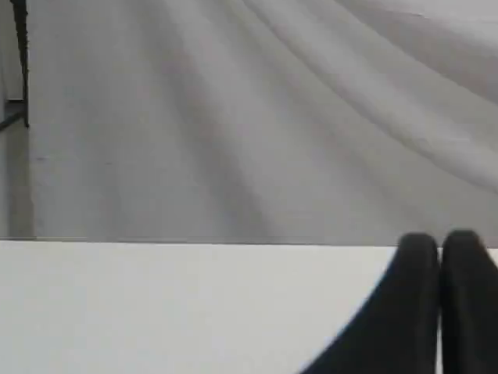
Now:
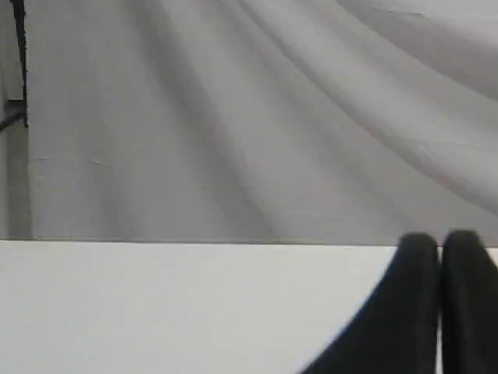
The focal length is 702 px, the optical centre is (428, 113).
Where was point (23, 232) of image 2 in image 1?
[24, 233]
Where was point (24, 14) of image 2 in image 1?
[26, 13]
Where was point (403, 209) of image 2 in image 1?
[408, 208]
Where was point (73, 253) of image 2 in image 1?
[73, 253]
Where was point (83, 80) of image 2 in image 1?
[84, 80]
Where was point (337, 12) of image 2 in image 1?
[337, 12]
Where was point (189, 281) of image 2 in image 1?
[189, 280]
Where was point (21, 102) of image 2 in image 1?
[21, 101]
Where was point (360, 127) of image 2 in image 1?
[360, 127]
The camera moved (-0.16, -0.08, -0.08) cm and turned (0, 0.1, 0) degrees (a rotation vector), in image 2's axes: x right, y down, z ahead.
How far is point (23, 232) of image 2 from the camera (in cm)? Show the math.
In image 1: (24, 233)
Lens distortion: small
Corrected for the turn = (24, 233) rotated by (0, -0.1, 0) degrees = (22, 233)
Disparity in x = 22 - 23 = -1 px, too small to triangulate
Depth ≈ 152.2 cm
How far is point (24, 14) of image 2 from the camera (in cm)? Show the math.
In image 1: (26, 13)
Lens distortion: small
Corrected for the turn = (26, 13) rotated by (0, -0.1, 0) degrees = (24, 13)
Disparity in y = 13 - 14 = -1 px, too small to triangulate
Depth ≈ 133.6 cm
